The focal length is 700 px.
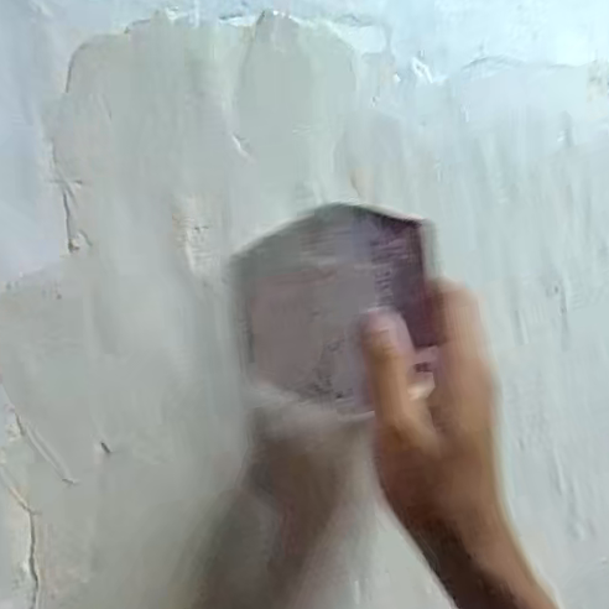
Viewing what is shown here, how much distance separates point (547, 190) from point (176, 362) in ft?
0.93

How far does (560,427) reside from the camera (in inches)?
18.21

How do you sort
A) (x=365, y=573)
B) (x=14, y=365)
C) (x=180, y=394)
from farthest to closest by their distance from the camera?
(x=365, y=573) → (x=180, y=394) → (x=14, y=365)

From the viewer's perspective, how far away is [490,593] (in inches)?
11.50

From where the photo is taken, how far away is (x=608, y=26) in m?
0.50

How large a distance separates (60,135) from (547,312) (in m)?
0.32

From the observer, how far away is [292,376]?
0.34 meters

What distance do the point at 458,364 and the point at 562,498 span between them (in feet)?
0.67

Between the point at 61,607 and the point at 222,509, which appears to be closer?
the point at 61,607

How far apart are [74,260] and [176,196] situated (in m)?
0.06

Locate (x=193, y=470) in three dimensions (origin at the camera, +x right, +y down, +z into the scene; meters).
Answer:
(-0.052, 0.078, 0.331)

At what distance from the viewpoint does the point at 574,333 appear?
473mm

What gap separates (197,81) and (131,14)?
1.57 inches

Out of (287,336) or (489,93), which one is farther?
(489,93)

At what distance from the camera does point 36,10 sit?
11.86 inches

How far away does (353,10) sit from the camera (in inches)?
15.05

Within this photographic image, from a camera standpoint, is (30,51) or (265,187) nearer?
(30,51)

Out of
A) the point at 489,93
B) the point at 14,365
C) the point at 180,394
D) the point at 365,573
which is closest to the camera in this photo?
the point at 14,365

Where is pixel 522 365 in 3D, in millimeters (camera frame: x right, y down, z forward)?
(144, 40, 452)

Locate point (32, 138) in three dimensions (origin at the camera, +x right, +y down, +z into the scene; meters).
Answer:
(-0.114, -0.070, 0.301)

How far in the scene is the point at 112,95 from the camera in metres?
0.32

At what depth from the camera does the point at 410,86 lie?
1.325ft

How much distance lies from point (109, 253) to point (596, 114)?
1.180ft
